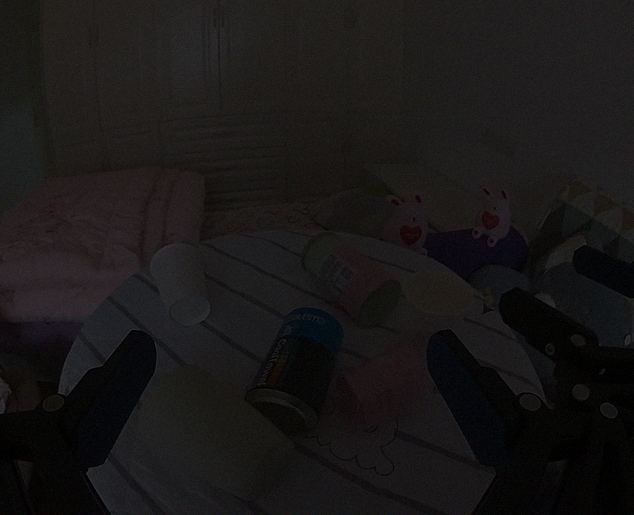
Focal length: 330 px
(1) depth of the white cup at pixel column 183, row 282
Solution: 14 inches
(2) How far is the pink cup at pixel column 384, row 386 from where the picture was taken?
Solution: 10 inches
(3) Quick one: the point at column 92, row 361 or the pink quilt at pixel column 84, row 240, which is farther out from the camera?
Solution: the pink quilt at pixel column 84, row 240
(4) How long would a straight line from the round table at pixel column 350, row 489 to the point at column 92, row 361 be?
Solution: 12 inches
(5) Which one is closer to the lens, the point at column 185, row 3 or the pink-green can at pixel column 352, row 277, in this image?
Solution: the pink-green can at pixel column 352, row 277
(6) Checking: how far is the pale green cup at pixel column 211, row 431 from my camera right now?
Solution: 8 inches
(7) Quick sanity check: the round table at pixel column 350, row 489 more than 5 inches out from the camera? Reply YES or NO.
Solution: YES
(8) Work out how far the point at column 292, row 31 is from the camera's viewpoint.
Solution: 63 inches
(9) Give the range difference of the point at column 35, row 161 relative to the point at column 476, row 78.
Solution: 29 inches
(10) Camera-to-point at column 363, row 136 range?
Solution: 80 inches
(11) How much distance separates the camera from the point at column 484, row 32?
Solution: 44 inches
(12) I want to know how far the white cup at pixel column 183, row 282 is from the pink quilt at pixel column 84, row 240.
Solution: 29 inches
